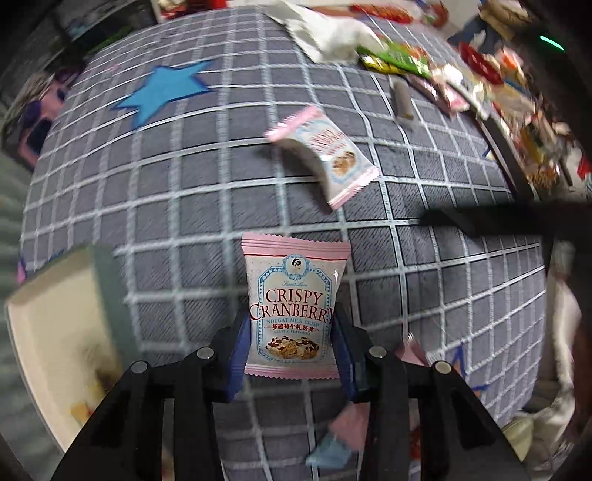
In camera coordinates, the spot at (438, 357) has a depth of 0.174 m.
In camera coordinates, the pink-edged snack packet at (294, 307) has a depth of 0.105 m.
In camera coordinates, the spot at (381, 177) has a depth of 0.196 m.
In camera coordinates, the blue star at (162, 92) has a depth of 0.185 m.
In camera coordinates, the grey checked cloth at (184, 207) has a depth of 0.169 m.
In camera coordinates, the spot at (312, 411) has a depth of 0.155 m.
